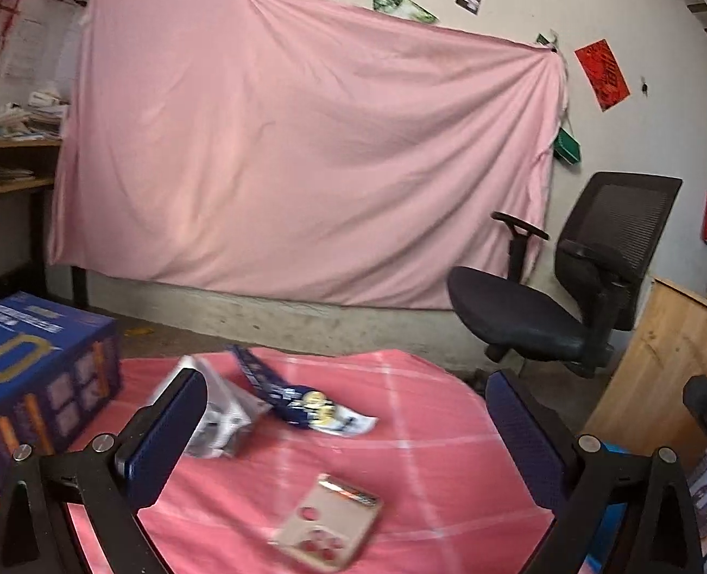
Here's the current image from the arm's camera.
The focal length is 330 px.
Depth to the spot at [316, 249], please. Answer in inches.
44.5 inches.
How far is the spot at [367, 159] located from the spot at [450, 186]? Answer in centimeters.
30.8 centimeters.
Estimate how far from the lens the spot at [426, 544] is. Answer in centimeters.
16.9 centimeters.
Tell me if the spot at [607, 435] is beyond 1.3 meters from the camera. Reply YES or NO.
NO.
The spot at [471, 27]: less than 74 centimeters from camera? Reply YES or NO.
NO.
